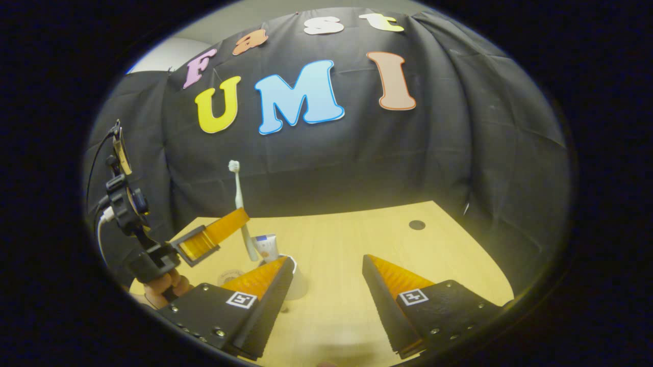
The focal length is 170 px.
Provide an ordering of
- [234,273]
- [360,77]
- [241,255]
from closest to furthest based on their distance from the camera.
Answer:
1. [234,273]
2. [241,255]
3. [360,77]

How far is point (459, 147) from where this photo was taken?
1.718ft

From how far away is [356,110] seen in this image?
53.2 cm

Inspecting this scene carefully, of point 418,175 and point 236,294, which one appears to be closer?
point 236,294

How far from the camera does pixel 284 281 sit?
4.25 inches

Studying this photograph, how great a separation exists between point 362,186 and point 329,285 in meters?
0.445

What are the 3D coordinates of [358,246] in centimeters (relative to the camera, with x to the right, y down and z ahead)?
(8.4, 17.9, 41.3)

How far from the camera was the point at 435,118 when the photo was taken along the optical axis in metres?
0.502

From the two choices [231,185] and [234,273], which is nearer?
[234,273]

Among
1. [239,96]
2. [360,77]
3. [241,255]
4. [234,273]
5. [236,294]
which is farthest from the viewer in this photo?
[239,96]

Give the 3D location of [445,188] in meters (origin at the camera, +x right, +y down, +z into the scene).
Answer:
(0.535, 0.000, 0.603)

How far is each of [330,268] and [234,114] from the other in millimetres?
793

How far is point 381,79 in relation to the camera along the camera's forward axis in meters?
0.473

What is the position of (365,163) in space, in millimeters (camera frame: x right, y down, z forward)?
(143, -106, 605)

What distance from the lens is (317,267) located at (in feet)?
1.142

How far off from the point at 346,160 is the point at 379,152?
5.34 inches

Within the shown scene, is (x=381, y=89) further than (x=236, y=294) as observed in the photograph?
Yes

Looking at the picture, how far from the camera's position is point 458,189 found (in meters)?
0.595

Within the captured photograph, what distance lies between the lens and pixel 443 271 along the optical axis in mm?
249

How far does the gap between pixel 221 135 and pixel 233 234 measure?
0.526 m

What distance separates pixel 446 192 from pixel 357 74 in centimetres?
69.0

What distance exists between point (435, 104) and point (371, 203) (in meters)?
0.570

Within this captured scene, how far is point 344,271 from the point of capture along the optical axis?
1.070ft
